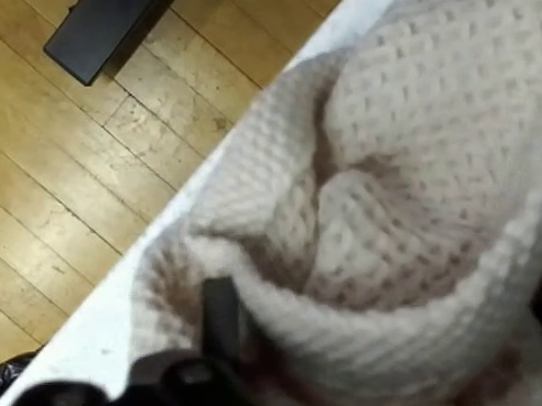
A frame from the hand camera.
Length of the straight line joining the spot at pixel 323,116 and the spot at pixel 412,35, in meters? It comes to 0.022 meters.
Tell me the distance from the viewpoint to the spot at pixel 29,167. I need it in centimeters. I'd estimate 104.6 centimeters.
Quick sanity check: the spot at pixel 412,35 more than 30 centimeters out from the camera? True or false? false
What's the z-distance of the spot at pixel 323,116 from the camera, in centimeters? Its depth is about 15.8 centimeters.
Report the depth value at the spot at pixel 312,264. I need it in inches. Looks like 5.7 inches.
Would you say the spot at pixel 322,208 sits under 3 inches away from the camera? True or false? false
